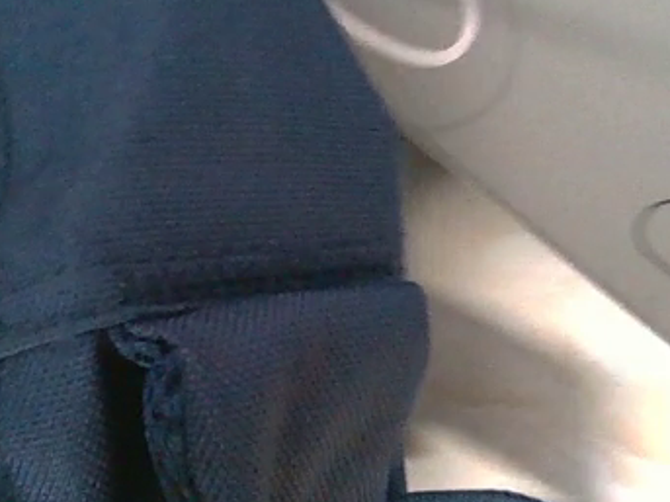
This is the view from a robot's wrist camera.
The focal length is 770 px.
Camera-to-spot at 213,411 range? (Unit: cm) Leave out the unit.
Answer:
8.1
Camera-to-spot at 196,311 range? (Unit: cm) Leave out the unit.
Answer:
8.9
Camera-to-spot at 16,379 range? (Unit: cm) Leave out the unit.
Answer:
8.7
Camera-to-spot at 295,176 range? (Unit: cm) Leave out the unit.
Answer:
10.7
